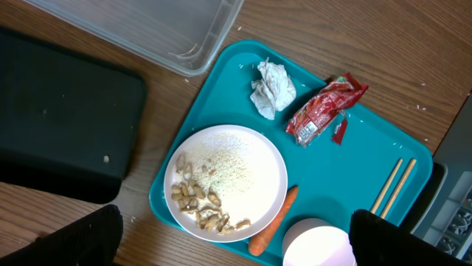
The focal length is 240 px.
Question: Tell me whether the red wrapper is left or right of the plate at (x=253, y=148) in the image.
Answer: Right.

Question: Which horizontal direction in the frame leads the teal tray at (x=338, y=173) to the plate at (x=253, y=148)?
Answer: Left.

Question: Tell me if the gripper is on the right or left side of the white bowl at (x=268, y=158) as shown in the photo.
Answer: Left.

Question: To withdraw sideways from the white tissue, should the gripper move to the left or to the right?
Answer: Left.

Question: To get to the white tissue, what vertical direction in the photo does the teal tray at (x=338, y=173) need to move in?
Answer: Up.

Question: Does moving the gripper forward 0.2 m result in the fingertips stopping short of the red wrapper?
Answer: Yes.

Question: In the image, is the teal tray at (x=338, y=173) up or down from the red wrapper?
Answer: Down.

